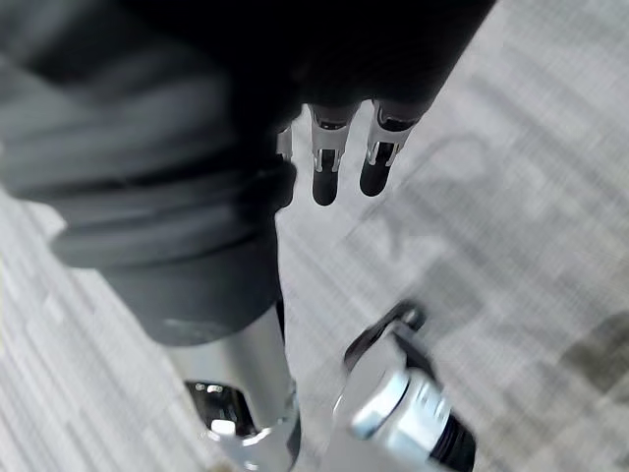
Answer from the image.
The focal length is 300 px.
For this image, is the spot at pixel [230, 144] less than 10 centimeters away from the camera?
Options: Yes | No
Yes
